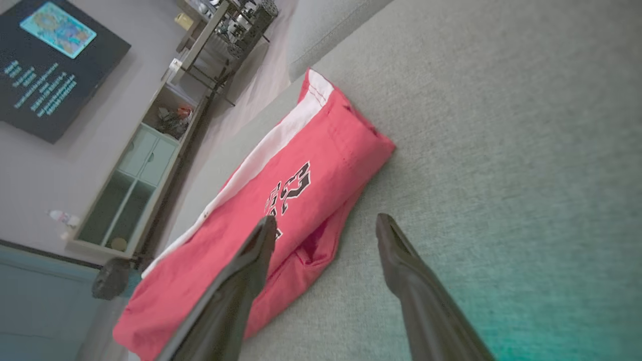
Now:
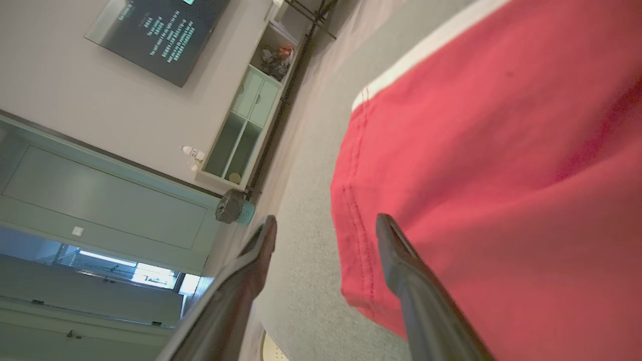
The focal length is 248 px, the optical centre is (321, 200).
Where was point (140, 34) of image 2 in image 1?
[5, 85]
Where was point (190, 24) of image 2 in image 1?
[72, 77]
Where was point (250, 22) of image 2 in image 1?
[145, 80]
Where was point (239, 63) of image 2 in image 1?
[130, 120]
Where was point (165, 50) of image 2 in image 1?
[36, 103]
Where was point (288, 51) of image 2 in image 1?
[186, 111]
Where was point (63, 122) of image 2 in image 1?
out of view
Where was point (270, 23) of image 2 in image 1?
[166, 84]
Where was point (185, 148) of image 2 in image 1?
[54, 213]
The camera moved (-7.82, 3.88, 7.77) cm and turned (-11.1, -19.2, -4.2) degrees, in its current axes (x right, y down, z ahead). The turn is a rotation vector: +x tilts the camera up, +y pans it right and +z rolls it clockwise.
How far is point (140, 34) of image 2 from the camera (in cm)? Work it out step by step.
Same point in image 1: (5, 85)
Lens distortion: too large to triangulate
Estimated depth ≈ 194.3 cm
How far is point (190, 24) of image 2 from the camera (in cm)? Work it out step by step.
Same point in image 1: (72, 77)
Lens distortion: too large to triangulate
Estimated depth ≈ 213.6 cm
